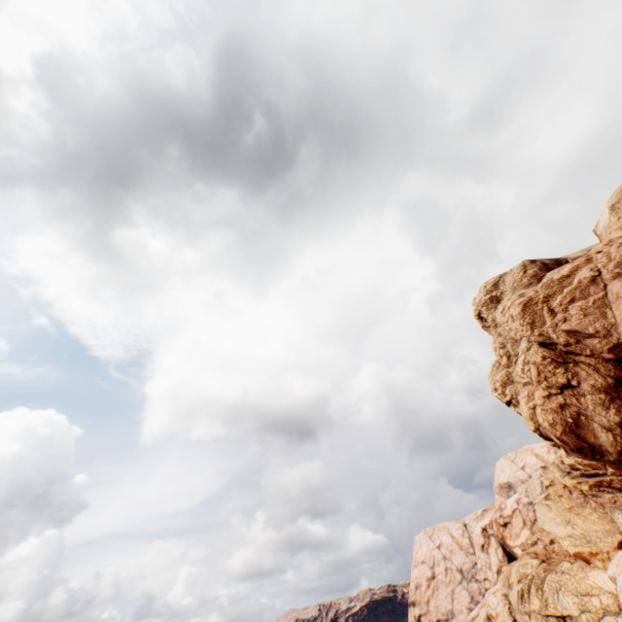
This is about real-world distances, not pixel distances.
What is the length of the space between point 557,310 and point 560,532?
218ft

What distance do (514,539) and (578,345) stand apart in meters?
86.0

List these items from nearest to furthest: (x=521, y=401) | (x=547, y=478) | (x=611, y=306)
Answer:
1. (x=611, y=306)
2. (x=521, y=401)
3. (x=547, y=478)

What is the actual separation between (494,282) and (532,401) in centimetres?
1678

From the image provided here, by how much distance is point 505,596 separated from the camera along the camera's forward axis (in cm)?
6338

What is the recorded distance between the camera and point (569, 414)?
1972 centimetres

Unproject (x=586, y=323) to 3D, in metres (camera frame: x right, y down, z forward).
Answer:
(16.28, 0.72, 18.38)

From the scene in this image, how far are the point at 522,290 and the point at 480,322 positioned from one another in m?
5.52

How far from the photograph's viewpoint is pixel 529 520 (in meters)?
75.1

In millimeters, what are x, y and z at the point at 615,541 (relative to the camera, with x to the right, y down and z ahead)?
(48862, 37017, 49875)

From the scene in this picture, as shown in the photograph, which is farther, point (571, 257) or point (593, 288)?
point (571, 257)

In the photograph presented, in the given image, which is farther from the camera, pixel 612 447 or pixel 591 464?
pixel 591 464

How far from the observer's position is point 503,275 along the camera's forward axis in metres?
34.8

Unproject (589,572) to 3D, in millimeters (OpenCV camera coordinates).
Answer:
(48795, 45899, 54500)

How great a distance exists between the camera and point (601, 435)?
1841 centimetres

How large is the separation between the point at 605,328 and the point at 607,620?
62.1 m

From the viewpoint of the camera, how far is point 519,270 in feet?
108

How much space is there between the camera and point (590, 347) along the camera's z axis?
59.8 feet

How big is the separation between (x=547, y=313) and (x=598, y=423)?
22.8 ft

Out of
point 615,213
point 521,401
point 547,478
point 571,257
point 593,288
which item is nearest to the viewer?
point 593,288

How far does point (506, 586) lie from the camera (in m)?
64.7

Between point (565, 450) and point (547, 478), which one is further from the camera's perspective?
point (547, 478)

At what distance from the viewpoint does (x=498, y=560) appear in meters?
78.8
